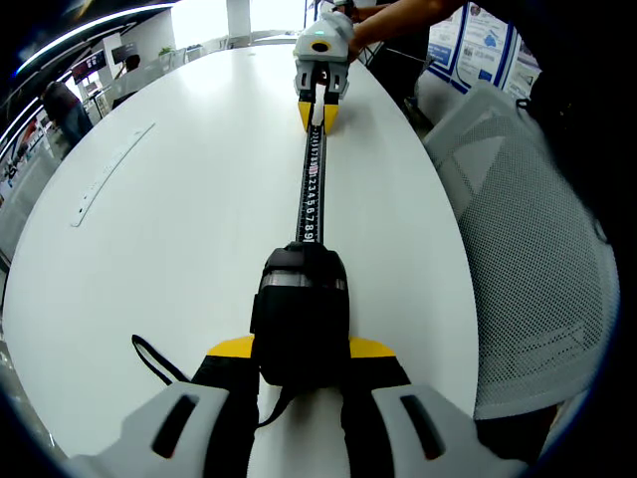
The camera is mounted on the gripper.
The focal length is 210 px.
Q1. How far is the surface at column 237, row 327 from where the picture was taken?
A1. 15 centimetres.

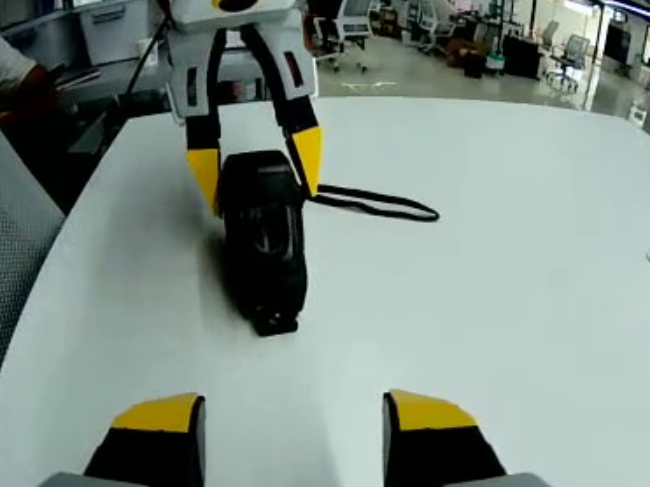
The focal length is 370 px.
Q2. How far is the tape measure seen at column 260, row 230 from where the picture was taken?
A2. 19 centimetres.

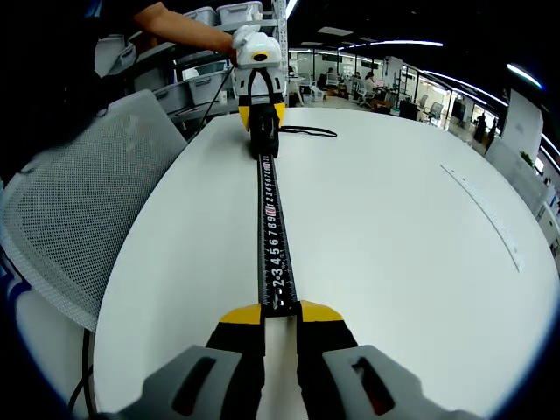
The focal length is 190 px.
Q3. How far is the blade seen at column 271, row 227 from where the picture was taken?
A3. 17 centimetres.

